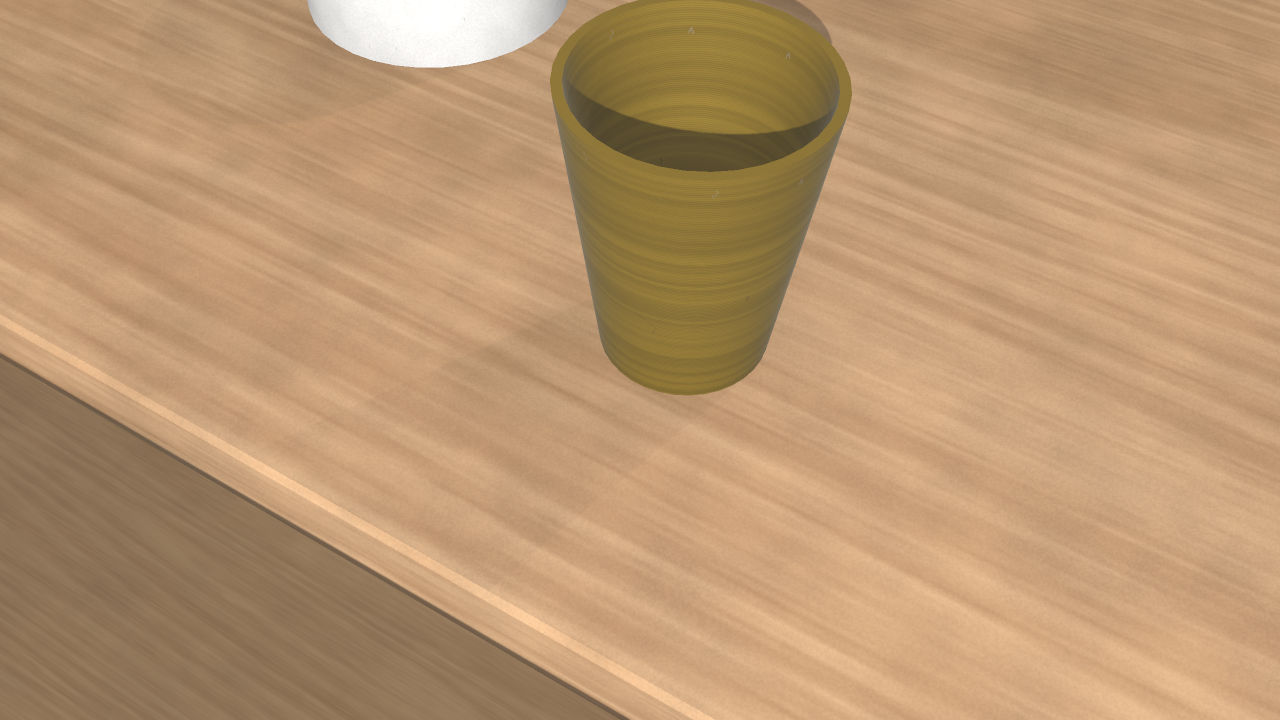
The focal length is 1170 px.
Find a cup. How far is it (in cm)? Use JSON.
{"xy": [694, 232], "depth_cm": 28.5}
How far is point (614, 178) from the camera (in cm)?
27.9
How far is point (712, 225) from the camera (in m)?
0.28
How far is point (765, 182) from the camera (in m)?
0.27
